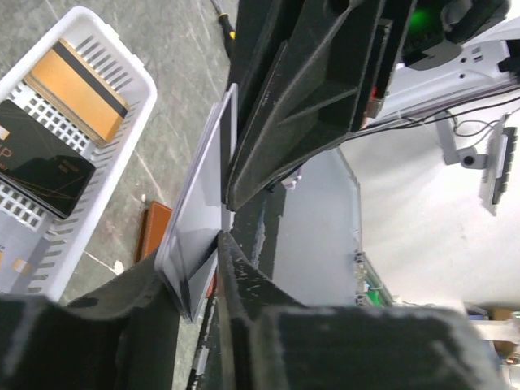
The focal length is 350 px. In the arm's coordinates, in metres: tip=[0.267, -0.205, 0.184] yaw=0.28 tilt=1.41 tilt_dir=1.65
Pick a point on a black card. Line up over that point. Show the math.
Black card: pixel (14, 148)
Spot straight below the gripper: (25, 282)
Offset right in the picture ~ -0.033 m
Offset up in the picture ~ 0.092 m
Picture right, in the arm's axes = (cos(yaw), sin(yaw)) = (cos(0.28), sin(0.28)) = (0.961, 0.276)
Picture up, in the arm's axes = (-sin(yaw), cos(yaw)) = (-0.276, 0.961)
Move = offset right * picture right + offset up * picture up = -0.033 * (0.961, 0.276) + 0.092 * (-0.276, 0.961) = (-0.057, 0.079) m
Target = tip + move = (0.267, -0.205) + (-0.057, 0.079) = (0.210, -0.126) m
Length of the move = sqrt((-0.057)**2 + 0.079**2) = 0.097 m
Lined up already (within 0.02 m)? 0.097 >= 0.02, so no
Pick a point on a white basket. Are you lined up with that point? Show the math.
White basket: pixel (80, 28)
Spot straight below the gripper: (25, 282)
Offset right in the picture ~ -0.013 m (as if seen from straight overhead; perspective puts the point's pixel right of the landing spot)
Offset up in the picture ~ 0.222 m
Picture right, in the arm's axes = (cos(yaw), sin(yaw)) = (cos(0.28), sin(0.28)) = (0.961, 0.276)
Picture up, in the arm's axes = (-sin(yaw), cos(yaw)) = (-0.276, 0.961)
Move = offset right * picture right + offset up * picture up = -0.013 * (0.961, 0.276) + 0.222 * (-0.276, 0.961) = (-0.074, 0.210) m
Target = tip + move = (0.267, -0.205) + (-0.074, 0.210) = (0.193, 0.005) m
Length of the move = sqrt((-0.074)**2 + 0.210**2) = 0.223 m
Lined up (within 0.02 m)? 0.223 >= 0.02, so no
